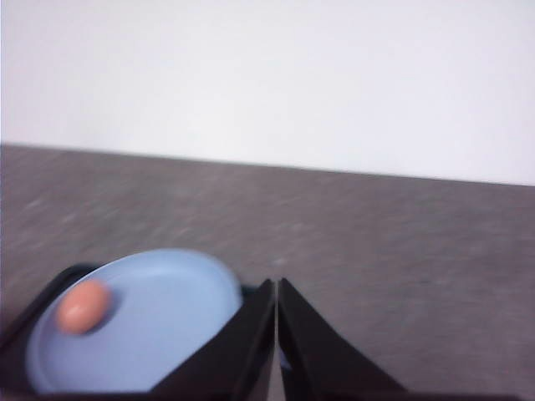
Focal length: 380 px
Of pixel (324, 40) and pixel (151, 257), pixel (151, 257) is lower.
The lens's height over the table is 0.35 metres.
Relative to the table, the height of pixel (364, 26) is 0.27 metres.
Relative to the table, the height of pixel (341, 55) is 0.22 metres.
